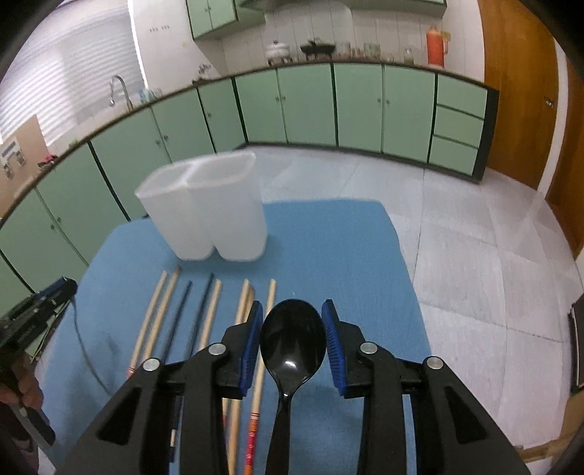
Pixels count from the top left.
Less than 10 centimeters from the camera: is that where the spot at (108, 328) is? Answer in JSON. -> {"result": false}
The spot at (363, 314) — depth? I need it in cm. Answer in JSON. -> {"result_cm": 22.1}
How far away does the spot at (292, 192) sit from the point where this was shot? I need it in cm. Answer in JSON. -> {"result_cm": 134.4}
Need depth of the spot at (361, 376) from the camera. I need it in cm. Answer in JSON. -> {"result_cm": 6.5}
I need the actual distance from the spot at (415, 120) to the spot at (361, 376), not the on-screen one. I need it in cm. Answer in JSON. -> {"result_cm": 168.9}
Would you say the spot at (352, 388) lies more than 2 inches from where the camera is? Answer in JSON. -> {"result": true}
